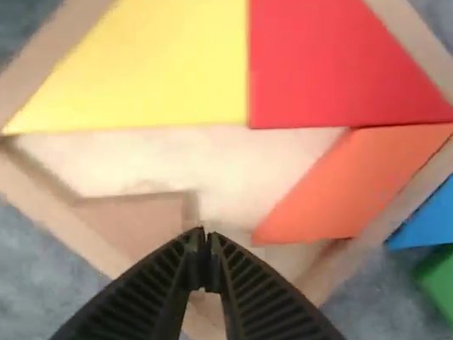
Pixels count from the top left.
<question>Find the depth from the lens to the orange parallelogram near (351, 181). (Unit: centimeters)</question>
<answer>Roughly 12.0 cm.</answer>
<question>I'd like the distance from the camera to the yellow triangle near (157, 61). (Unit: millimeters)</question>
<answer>Maybe 107 mm.</answer>
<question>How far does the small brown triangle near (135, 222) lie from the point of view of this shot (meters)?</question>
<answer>Close to 0.114 m.</answer>
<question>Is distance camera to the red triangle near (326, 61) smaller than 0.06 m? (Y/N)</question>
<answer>N.</answer>
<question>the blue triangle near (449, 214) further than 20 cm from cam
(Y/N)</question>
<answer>N.</answer>
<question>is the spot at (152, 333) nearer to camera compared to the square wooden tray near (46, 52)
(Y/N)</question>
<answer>Y.</answer>
